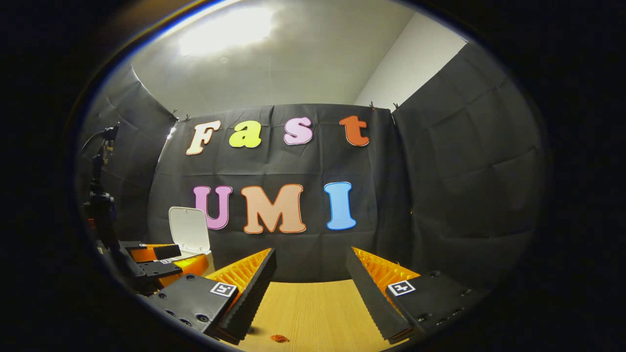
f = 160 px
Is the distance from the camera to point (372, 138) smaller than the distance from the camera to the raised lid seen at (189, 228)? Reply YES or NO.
NO

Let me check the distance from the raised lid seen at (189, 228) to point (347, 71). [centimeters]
about 305.1cm

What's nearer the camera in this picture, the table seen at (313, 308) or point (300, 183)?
the table seen at (313, 308)

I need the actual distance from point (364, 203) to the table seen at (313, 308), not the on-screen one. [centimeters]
about 73.8cm

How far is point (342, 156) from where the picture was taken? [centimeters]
about 104.5cm

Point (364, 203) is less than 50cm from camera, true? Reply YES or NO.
NO

